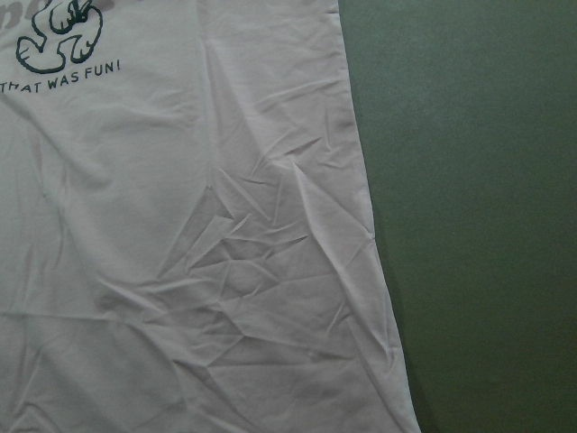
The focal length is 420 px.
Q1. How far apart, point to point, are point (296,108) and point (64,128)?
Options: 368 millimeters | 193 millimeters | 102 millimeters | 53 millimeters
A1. 193 millimeters

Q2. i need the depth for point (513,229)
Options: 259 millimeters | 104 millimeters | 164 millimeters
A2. 259 millimeters

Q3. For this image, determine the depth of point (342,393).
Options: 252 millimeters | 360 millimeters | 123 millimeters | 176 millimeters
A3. 252 millimeters

